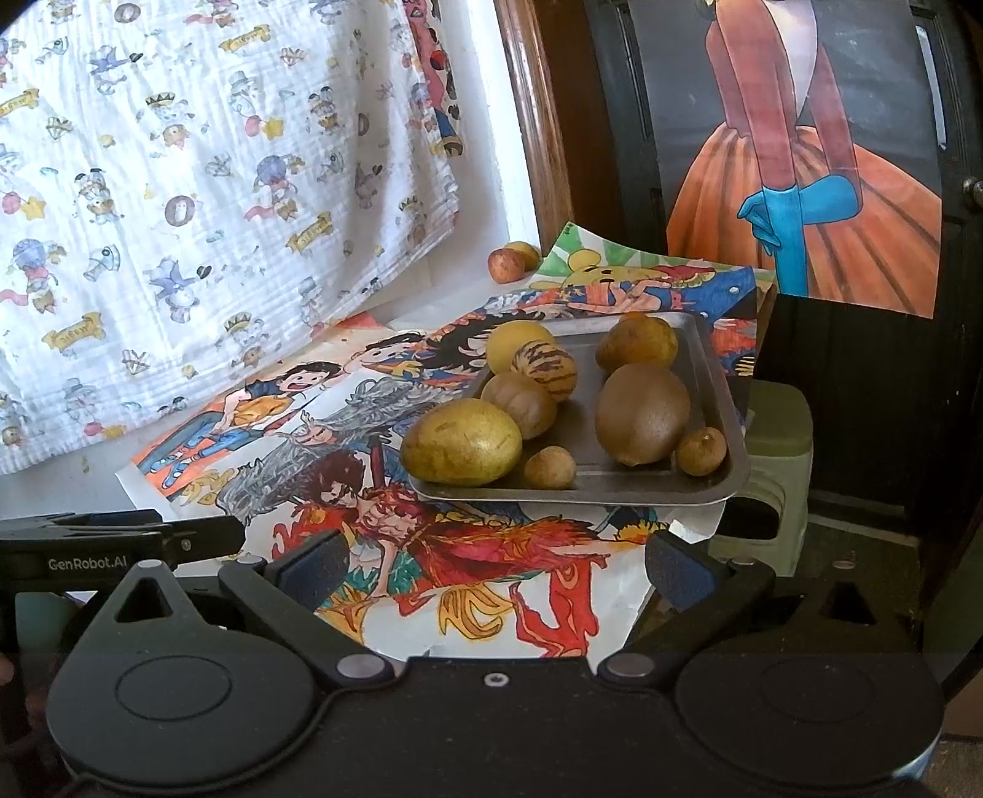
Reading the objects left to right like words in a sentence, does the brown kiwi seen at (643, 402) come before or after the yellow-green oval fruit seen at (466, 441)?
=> after
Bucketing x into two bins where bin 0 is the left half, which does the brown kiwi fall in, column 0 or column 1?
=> column 1
